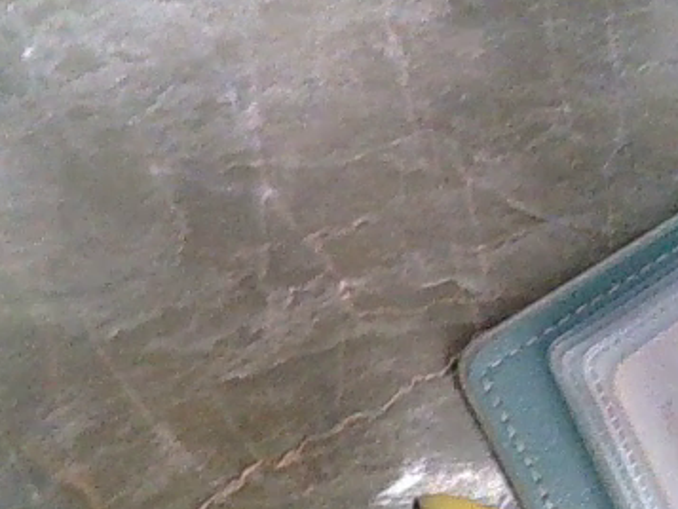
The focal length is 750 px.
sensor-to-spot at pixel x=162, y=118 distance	10 centimeters.
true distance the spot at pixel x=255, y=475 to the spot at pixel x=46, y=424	3 centimeters.
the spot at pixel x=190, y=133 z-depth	10 centimeters.
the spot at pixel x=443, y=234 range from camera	11 centimeters.
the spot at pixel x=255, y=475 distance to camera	11 centimeters.
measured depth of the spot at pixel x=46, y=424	10 centimeters.
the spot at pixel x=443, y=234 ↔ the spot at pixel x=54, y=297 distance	5 centimeters.
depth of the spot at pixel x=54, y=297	10 centimeters.
